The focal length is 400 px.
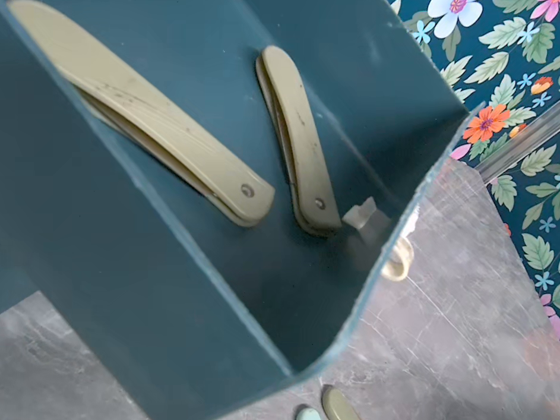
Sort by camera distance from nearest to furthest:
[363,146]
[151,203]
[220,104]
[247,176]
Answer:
[151,203]
[247,176]
[220,104]
[363,146]

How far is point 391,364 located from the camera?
0.382 meters

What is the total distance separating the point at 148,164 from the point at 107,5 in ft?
0.230

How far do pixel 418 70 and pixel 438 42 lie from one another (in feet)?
1.617

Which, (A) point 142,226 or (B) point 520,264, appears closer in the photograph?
(A) point 142,226

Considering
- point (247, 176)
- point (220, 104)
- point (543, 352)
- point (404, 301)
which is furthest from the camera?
point (543, 352)

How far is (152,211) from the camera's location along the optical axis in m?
0.065

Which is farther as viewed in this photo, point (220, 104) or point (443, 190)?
point (443, 190)

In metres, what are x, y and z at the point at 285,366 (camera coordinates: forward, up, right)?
(0.062, -0.024, 0.001)

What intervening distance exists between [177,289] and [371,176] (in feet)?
0.588

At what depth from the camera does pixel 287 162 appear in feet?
0.619

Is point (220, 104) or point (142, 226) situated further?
point (220, 104)

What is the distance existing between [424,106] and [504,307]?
0.503 meters

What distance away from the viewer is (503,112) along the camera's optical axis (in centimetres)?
77.3

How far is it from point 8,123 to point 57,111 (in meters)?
0.016

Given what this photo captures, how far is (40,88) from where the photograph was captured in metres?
0.069

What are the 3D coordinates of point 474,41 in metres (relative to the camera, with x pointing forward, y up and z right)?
(0.649, 0.242, 0.307)

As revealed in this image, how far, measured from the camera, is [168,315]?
0.074m

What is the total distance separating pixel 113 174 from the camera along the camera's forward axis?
0.219ft

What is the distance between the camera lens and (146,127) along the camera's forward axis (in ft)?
0.474

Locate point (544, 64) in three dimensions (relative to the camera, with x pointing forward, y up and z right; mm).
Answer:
(703, 231, 458)

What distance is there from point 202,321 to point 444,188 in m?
0.702

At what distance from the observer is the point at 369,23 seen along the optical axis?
21.3 centimetres
